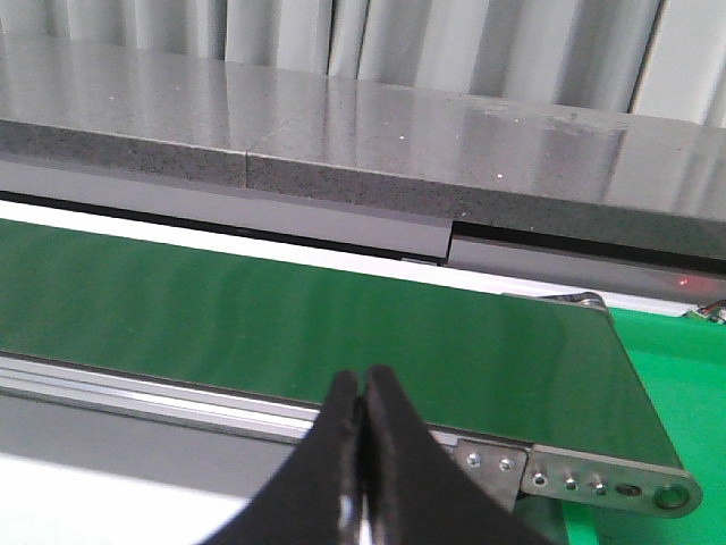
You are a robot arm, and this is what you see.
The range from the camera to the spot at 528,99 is 44 in.
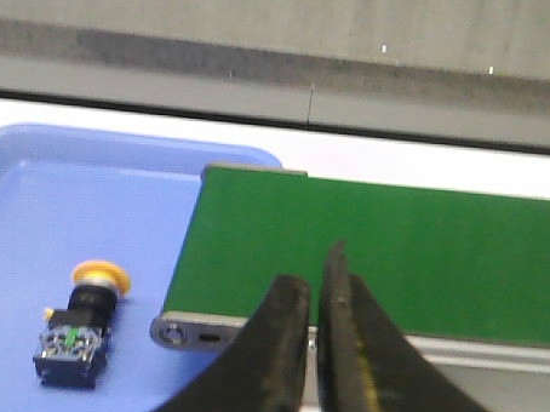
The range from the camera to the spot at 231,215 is 16 in.
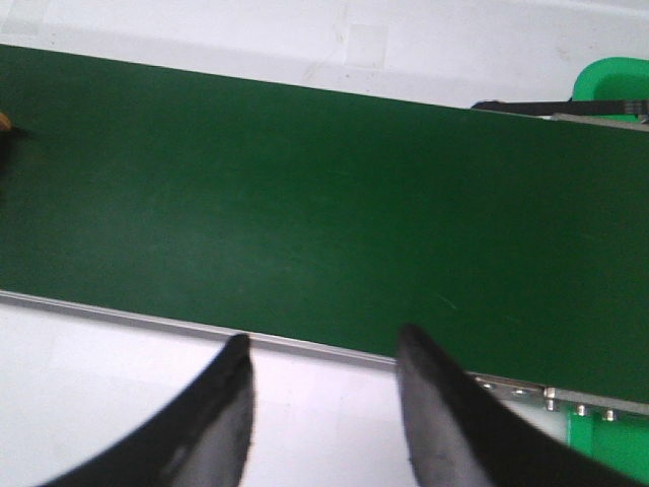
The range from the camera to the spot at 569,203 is 11 in.
